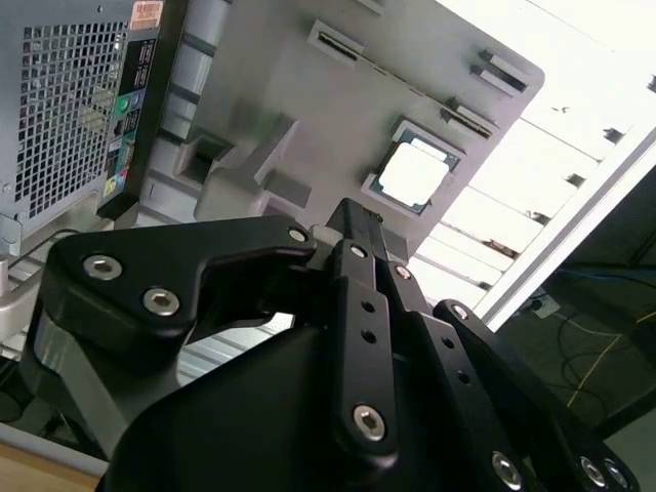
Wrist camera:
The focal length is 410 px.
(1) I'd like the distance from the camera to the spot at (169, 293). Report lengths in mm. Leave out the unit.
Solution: 75
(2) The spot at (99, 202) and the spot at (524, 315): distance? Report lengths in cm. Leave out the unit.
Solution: 138.9
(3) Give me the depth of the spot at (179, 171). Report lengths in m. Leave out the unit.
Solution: 0.306
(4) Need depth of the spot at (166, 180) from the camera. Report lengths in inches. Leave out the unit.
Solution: 14.2
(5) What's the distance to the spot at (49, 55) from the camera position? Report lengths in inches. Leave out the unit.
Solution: 7.5
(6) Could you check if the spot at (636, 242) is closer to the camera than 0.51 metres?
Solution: nope
